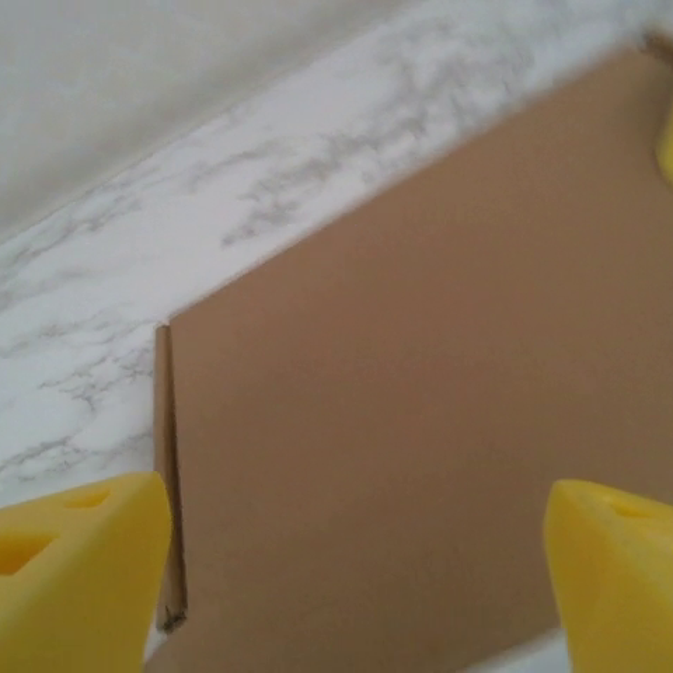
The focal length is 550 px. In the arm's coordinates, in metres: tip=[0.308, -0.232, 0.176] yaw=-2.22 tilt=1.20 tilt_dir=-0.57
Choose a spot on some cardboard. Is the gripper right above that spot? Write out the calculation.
Cardboard: pixel (533, 316)
Where the gripper would land: (420, 620)
Gap right in the image ≈ 0.051 m
Gap up in the image ≈ 0.099 m
Image right, in the arm's axes = (cos(yaw), sin(yaw)) = (cos(-2.22), sin(-2.22)) = (-0.605, -0.797)
Image up, in the arm's axes = (-sin(yaw), cos(yaw)) = (0.797, -0.605)
Move = gap right × image right + gap up × image up = 0.051 × (-0.605, -0.797) + 0.099 × (0.797, -0.605) = (0.048, -0.101) m
Target = tip + move = (0.308, -0.232) + (0.048, -0.101) = (0.356, -0.333) m
Length of the move = √(0.048² + (-0.101)²) = 0.112 m
Lined up (within 0.02 m)? 0.112 ≥ 0.02, so no
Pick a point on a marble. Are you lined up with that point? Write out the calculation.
Marble: pixel (28, 347)
Where the gripper would land: (420, 620)
Gap right in the image ≈ -0.270 m
Gap up in the image ≈ 0.192 m
Image right, in the arm's axes = (cos(yaw), sin(yaw)) = (cos(-2.22), sin(-2.22)) = (-0.605, -0.797)
Image up, in the arm's axes = (-sin(yaw), cos(yaw)) = (0.797, -0.605)
Move = gap right × image right + gap up × image up = -0.270 × (-0.605, -0.797) + 0.192 × (0.797, -0.605) = (0.316, 0.099) m
Target = tip + move = (0.308, -0.232) + (0.316, 0.099) = (0.624, -0.133) m
Length of the move = √(0.316² + 0.099²) = 0.331 m
Lined up (within 0.02 m)? 0.331 ≥ 0.02, so no
